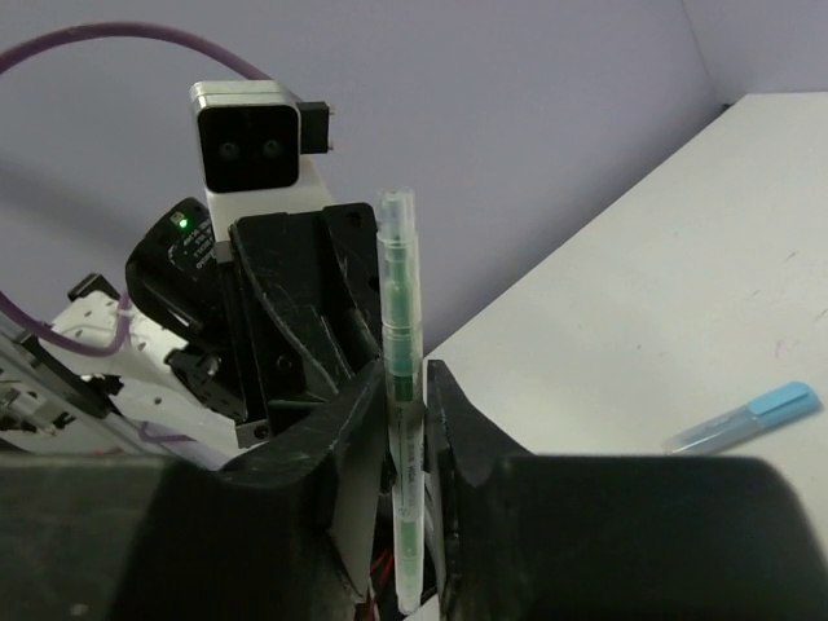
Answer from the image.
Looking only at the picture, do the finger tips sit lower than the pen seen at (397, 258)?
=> Yes.
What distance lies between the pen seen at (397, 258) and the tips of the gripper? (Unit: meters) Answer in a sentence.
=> The pen seen at (397, 258) sits 0.046 m from the gripper's fingertips.
